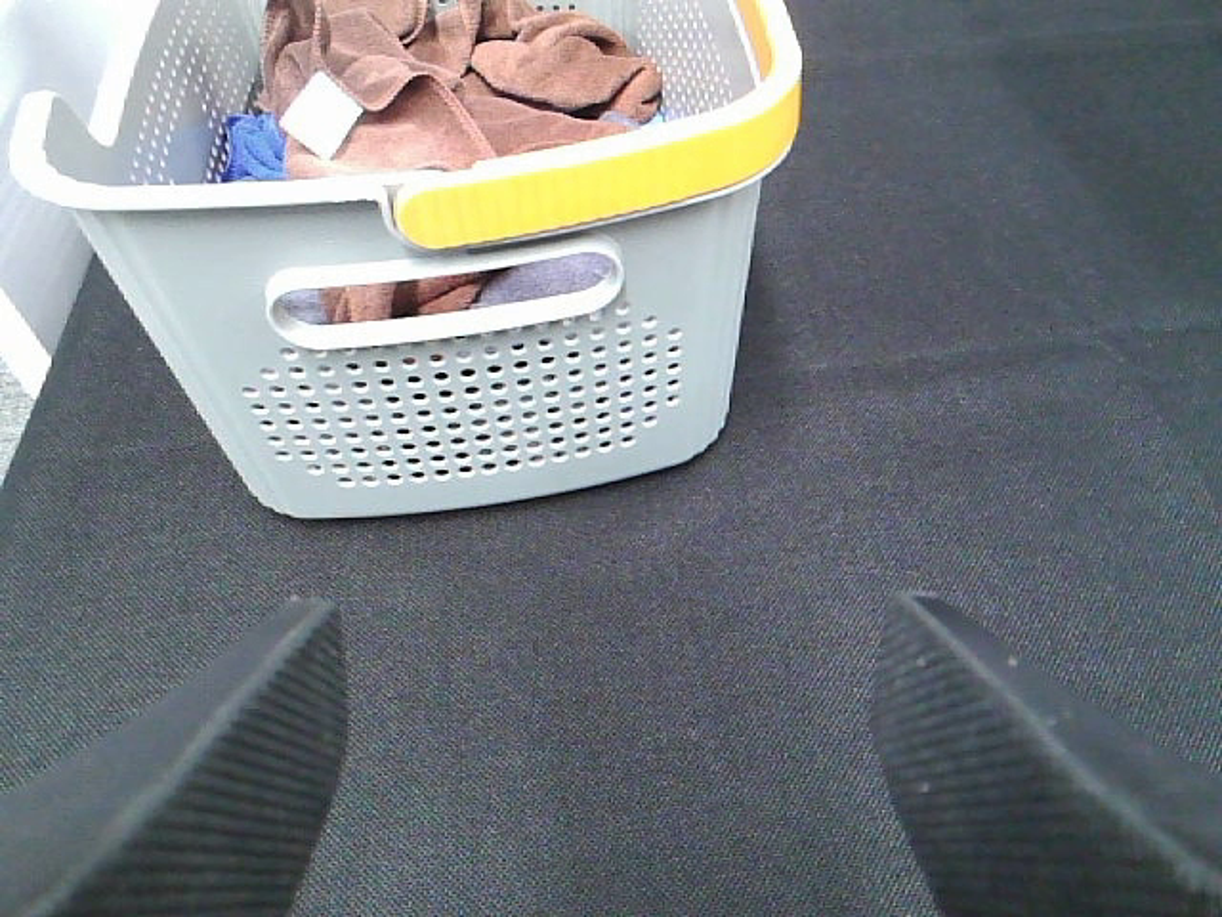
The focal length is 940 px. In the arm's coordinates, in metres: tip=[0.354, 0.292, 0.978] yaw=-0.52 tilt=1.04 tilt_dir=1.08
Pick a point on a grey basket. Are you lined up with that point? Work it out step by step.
Grey basket: pixel (478, 404)
Spot straight below the gripper: below the picture
Error right in the picture: about -0.055 m
Error up in the picture: about 0.189 m
Picture right, in the arm's axes = (cos(yaw), sin(yaw)) = (cos(-0.52), sin(-0.52)) = (0.868, -0.497)
Picture up, in the arm's axes = (-sin(yaw), cos(yaw)) = (0.497, 0.868)
Move = error right * picture right + error up * picture up = -0.055 * (0.868, -0.497) + 0.189 * (0.497, 0.868) = (0.046, 0.191) m
Target = tip + move = (0.354, 0.292) + (0.046, 0.191) = (0.400, 0.483) m
Length of the move = sqrt(0.046^2 + 0.191^2) = 0.196 m
Lined up (within 0.02 m)? 0.196 >= 0.02, so no
